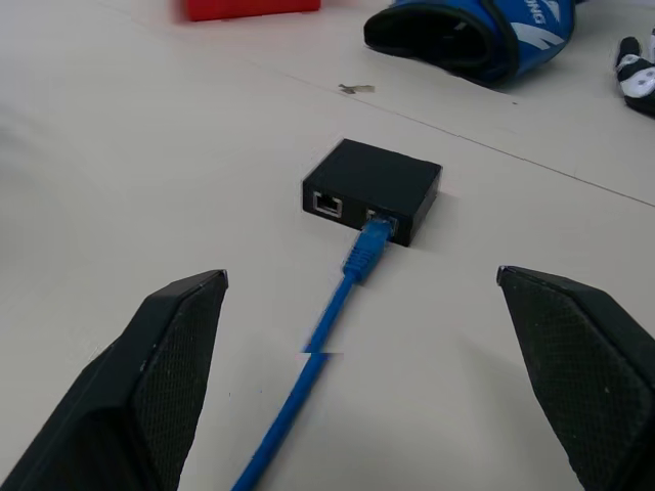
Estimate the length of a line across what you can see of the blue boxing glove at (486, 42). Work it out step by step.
Real size ≈ 15.3 cm
Opposite edges: (366, 42), (566, 42)
Size in the image = 566 - 366 = 200 px
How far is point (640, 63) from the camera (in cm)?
27.7
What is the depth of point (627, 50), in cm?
28.9
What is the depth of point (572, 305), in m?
0.07
